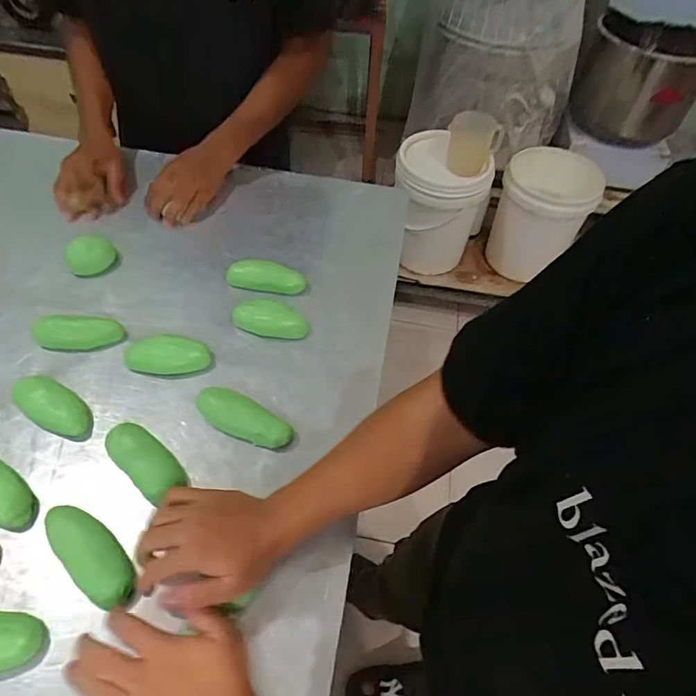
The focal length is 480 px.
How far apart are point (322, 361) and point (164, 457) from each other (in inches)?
8.44

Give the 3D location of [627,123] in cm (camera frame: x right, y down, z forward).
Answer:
(91.3, -73.4, 157.5)

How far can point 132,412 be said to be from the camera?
1.836ft

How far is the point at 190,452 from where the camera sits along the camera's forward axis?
0.54 m

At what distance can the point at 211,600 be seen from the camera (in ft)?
1.34

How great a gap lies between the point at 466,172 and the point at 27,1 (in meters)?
1.53

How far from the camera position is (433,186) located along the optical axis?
1.44m

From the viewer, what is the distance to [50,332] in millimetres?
598

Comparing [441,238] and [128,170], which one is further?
[441,238]

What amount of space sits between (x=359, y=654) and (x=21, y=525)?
0.95 metres

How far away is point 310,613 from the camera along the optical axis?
45.6cm

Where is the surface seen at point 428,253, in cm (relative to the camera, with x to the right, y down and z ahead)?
(27.3, -32.0, 162.7)

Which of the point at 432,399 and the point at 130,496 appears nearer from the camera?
the point at 432,399

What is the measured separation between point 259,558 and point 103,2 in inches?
36.53

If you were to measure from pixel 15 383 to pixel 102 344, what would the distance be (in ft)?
0.34

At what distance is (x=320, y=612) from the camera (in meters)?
0.46

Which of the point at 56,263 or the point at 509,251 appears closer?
the point at 56,263

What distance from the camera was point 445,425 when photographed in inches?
15.84

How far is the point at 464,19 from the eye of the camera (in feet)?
4.55

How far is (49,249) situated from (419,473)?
628mm

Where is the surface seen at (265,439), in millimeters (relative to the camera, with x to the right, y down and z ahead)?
(-94, 104, 546)

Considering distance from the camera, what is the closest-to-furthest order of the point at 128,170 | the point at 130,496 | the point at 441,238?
the point at 130,496 → the point at 128,170 → the point at 441,238

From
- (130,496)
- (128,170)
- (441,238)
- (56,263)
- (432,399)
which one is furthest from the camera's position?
(441,238)
